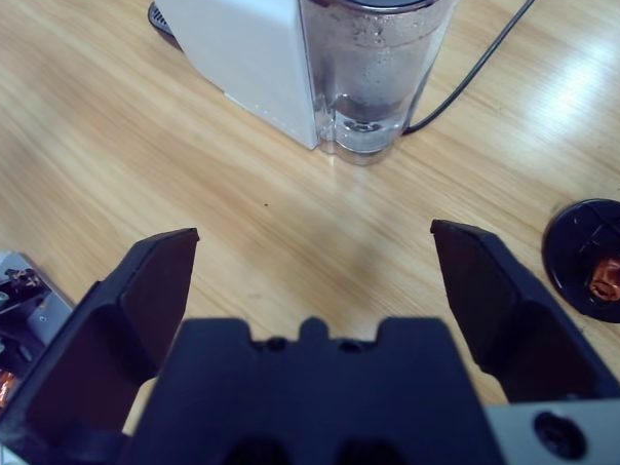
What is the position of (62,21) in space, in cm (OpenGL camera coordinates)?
(-33.1, 28.2, -40.6)

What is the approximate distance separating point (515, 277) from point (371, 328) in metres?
0.21

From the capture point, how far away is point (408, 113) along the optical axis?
27.1cm

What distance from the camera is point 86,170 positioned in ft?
1.11

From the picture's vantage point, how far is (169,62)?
1.209 ft

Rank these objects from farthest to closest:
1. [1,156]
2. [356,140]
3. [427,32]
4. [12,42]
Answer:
1. [12,42]
2. [1,156]
3. [356,140]
4. [427,32]

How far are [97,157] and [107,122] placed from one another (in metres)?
0.04

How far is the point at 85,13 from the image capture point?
40.5cm

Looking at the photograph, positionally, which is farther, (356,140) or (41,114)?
(41,114)

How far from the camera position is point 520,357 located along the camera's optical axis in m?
0.08

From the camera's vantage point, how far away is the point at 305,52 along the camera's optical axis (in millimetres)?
206

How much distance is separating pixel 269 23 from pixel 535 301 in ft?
0.67

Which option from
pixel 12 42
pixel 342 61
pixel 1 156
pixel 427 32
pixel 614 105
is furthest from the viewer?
pixel 12 42

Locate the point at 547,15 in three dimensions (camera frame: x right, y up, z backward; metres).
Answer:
(0.264, 0.241, -0.336)

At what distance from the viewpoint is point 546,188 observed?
287mm

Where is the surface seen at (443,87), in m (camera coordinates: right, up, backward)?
(0.141, 0.152, -0.325)

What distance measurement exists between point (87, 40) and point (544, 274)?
1.901ft

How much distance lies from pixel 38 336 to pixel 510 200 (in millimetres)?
469

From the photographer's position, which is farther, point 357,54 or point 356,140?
point 356,140

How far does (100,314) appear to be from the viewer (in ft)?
0.23

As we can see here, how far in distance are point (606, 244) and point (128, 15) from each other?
58.1cm

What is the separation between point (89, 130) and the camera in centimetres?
35.4
